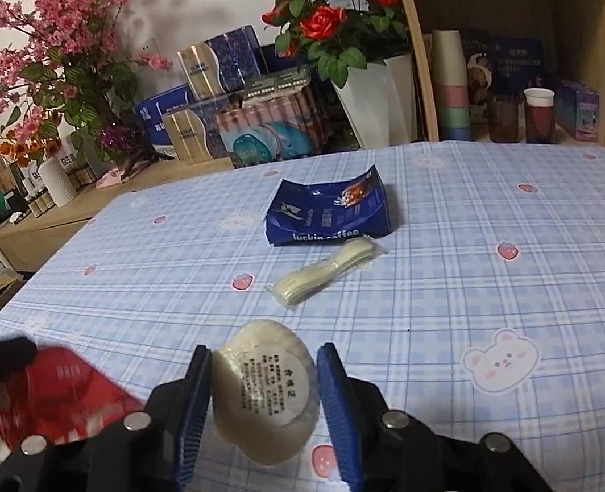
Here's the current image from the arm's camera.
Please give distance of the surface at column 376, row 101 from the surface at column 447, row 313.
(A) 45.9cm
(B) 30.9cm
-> A
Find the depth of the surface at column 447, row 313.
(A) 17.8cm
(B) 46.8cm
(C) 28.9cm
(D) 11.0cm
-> C
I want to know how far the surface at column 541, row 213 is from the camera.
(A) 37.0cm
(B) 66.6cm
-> A
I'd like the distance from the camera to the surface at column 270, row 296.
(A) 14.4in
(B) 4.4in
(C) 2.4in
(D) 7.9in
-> A
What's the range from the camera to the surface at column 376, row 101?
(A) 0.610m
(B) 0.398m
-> A
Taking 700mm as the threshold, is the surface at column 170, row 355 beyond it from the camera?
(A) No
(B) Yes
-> A
